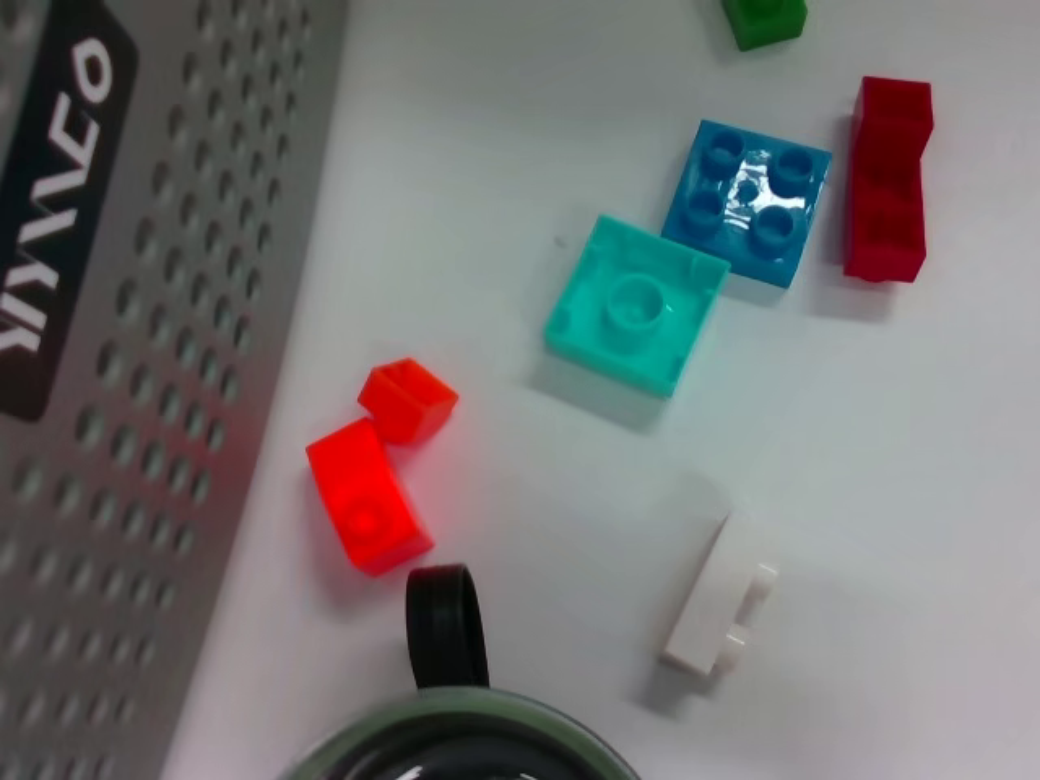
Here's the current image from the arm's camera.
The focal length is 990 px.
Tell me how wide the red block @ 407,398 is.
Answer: 1.9 centimeters
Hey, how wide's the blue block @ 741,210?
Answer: 3.1 centimeters
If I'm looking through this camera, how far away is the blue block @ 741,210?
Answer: 22.5 centimeters
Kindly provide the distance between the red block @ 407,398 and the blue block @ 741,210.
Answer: 8.7 centimeters
